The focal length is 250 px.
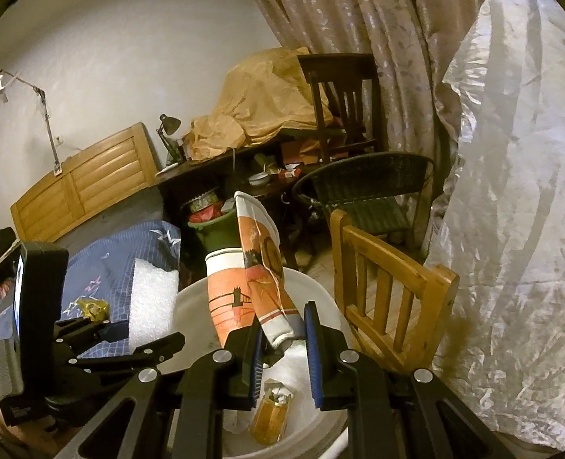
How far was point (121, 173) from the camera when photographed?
1.587 meters

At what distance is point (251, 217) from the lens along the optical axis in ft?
0.456

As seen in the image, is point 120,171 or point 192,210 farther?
point 120,171

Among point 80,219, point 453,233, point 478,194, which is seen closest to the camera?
point 478,194

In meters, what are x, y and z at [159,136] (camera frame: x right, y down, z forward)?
(-0.972, -0.758, 1.676)

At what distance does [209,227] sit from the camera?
1.285m

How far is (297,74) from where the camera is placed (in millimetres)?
1296

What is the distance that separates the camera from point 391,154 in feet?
1.884

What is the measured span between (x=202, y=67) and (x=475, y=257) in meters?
2.195

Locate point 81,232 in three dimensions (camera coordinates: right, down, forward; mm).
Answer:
(-1355, -11, 1240)

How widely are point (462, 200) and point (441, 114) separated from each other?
0.765 meters

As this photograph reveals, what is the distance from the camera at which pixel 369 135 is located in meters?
1.156

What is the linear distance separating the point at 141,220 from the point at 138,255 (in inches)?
19.92

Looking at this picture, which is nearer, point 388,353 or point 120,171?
point 388,353

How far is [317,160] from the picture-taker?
4.236ft

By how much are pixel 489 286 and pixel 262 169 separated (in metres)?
1.325

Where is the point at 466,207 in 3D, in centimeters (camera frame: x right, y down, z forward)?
(24.4, -3.4, 25.8)

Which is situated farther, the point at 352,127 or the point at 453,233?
the point at 352,127

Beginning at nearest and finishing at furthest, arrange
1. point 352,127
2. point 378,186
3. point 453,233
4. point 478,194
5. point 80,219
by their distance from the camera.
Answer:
point 478,194, point 453,233, point 378,186, point 352,127, point 80,219

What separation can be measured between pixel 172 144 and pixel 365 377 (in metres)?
2.032

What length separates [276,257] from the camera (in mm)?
131

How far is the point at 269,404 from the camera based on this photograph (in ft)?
0.915

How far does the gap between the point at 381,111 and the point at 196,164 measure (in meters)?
1.007
